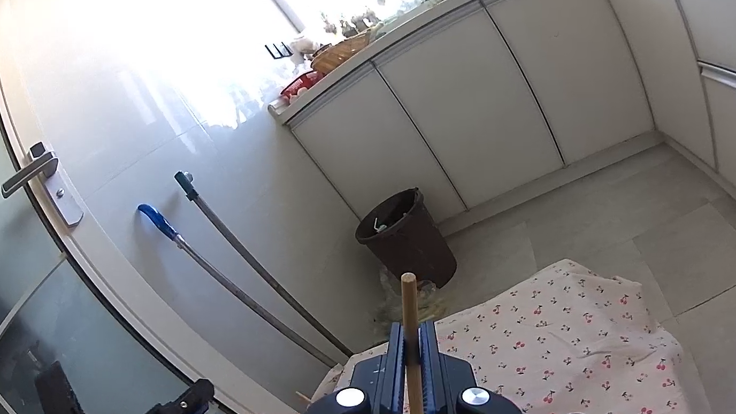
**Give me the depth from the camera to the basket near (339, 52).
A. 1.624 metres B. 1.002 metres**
B.

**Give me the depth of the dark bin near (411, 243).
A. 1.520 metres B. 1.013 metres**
B.

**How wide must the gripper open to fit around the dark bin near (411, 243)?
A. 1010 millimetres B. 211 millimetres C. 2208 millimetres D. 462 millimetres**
B.

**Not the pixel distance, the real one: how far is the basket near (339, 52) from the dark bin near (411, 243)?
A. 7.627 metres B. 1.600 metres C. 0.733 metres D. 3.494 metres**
C.

